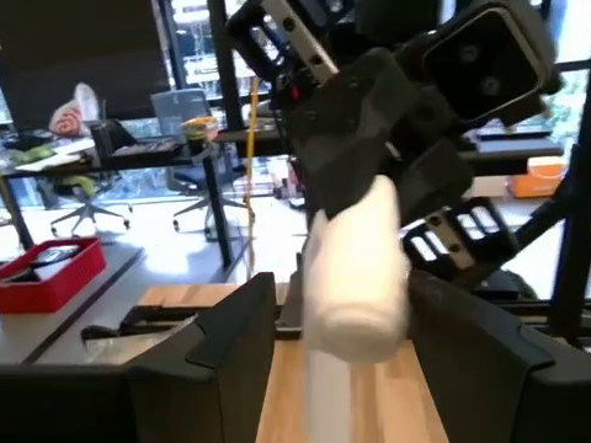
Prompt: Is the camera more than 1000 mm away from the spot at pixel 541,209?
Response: No

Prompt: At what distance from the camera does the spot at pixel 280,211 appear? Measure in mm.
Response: 3334

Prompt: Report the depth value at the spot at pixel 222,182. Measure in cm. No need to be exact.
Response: 245

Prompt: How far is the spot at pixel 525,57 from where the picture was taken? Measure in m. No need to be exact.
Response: 0.17

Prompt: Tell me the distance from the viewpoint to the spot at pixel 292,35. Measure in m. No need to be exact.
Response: 0.18

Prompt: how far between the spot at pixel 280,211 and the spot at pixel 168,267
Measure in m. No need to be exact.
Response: 1.08

